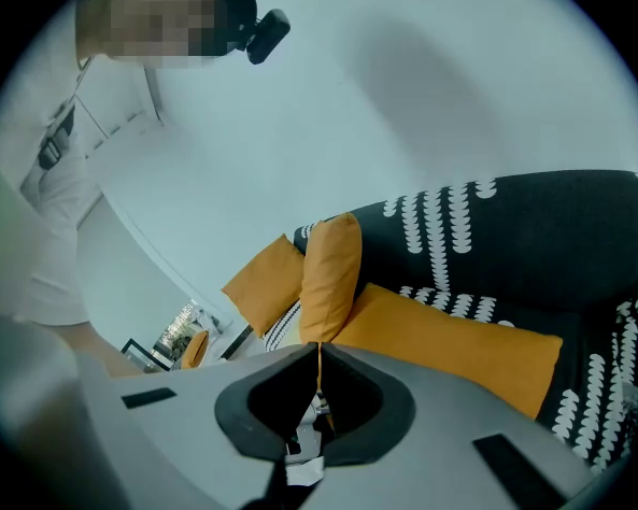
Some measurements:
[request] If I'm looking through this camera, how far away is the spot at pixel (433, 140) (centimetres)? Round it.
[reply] 29
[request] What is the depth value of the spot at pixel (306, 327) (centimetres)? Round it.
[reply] 39
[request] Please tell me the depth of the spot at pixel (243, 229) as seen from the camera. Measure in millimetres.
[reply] 1687
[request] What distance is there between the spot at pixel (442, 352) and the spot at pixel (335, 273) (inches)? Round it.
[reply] 10
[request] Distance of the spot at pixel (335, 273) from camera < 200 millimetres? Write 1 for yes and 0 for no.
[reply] 0
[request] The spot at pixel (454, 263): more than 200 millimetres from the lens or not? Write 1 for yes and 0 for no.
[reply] 1
